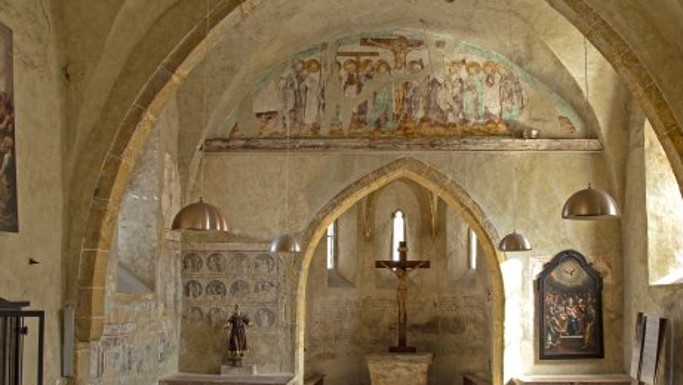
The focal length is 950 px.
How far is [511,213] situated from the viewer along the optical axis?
16.7m

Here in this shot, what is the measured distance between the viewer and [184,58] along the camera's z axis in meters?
11.5

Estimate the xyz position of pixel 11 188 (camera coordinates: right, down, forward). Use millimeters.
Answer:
(-3213, -33, 9477)

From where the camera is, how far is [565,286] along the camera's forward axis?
1643 cm

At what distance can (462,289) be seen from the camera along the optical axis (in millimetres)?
21888

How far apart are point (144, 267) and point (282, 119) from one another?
3818 mm

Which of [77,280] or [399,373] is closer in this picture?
[77,280]

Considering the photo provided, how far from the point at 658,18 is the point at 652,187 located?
174 inches

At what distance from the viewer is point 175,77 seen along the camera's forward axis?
37.9 feet

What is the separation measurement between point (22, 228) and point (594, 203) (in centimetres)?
609

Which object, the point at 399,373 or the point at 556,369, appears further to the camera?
the point at 399,373

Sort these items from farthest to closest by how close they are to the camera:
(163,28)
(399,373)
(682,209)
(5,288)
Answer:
1. (399,373)
2. (682,209)
3. (163,28)
4. (5,288)

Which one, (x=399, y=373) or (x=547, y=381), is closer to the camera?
(x=547, y=381)

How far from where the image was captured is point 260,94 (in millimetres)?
17162

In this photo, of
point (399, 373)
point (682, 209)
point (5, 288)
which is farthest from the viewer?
point (399, 373)

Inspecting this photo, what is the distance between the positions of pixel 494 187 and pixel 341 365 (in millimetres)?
7236

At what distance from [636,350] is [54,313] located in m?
8.76

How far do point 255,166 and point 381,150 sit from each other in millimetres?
2270

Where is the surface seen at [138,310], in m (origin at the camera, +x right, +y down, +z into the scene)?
(-2.99, 1.74, 14.20)

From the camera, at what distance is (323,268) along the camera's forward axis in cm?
2221

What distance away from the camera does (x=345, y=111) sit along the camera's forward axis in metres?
17.1

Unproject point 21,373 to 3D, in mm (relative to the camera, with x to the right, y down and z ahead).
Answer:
(-3213, 1829, 9737)

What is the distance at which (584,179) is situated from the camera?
16478 millimetres
